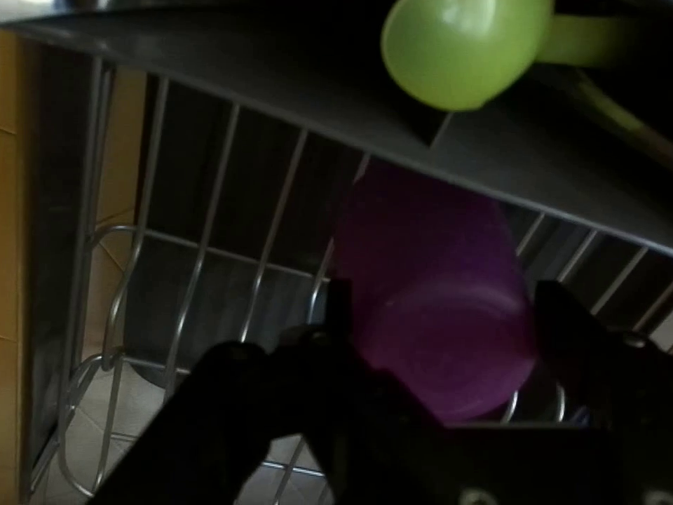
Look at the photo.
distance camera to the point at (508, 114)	6.4 inches
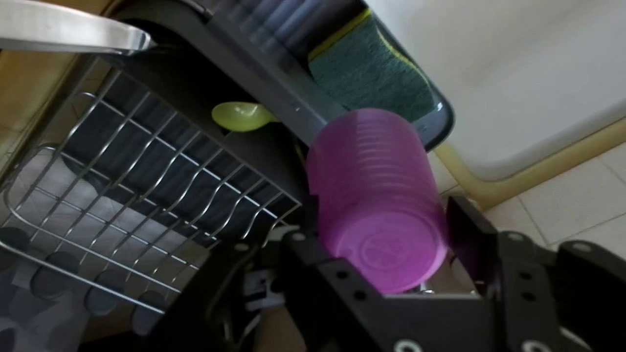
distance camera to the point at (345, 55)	12.3 inches
